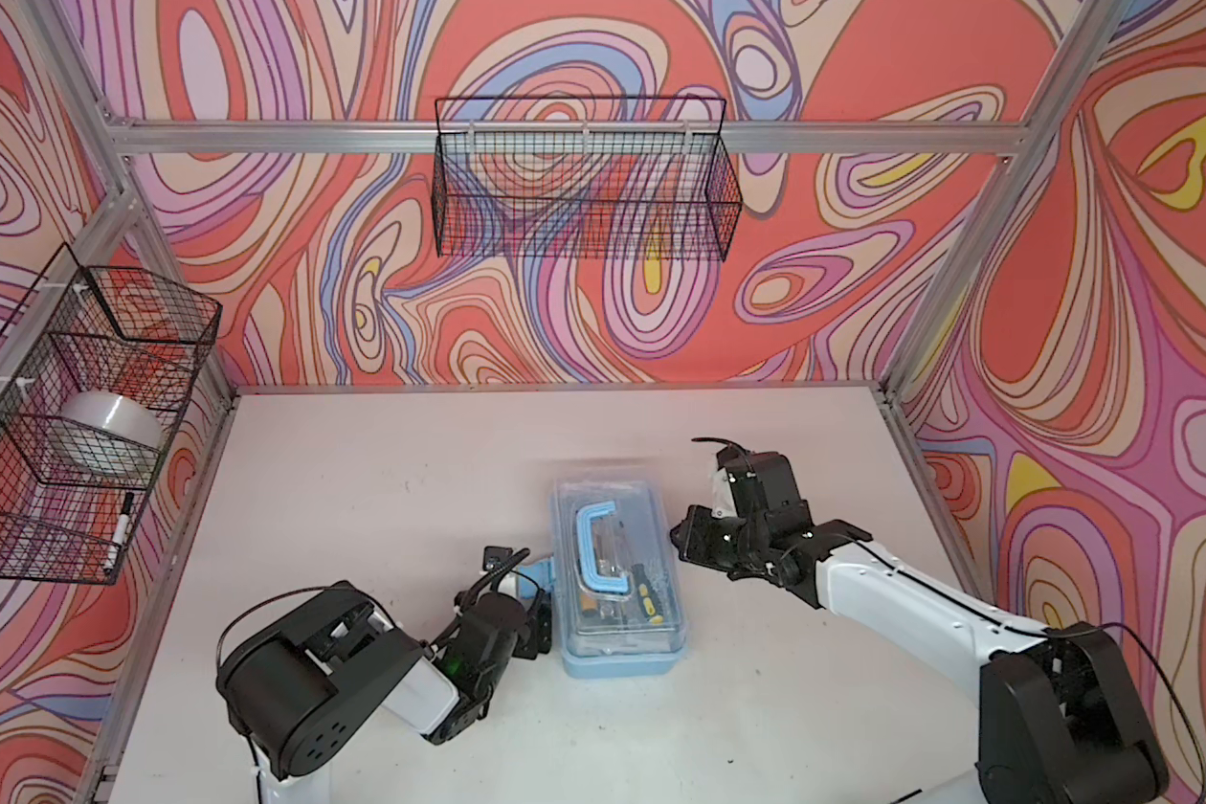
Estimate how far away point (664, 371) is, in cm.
126.6
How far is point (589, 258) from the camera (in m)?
1.110
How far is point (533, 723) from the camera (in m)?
0.868
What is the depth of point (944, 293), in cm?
111.2
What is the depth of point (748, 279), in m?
1.132
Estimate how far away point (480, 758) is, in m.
0.840
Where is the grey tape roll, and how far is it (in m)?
(113, 432), 0.726 m
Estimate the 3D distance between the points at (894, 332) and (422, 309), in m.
0.808
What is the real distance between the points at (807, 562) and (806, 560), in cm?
0.2
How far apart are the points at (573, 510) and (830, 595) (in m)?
0.366
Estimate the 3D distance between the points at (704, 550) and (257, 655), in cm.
50.3
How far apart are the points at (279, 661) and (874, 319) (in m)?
1.093
